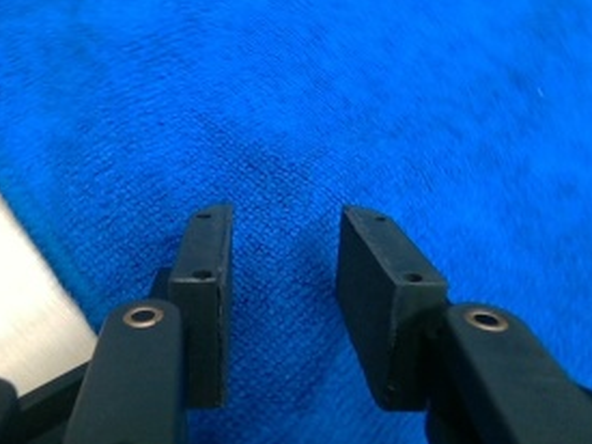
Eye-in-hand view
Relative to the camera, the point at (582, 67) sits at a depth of 0.199 meters.
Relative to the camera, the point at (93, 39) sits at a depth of 0.117 meters.
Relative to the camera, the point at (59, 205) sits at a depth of 0.093 meters.
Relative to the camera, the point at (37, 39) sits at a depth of 0.110 meters.
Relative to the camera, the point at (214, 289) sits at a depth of 0.071 meters.
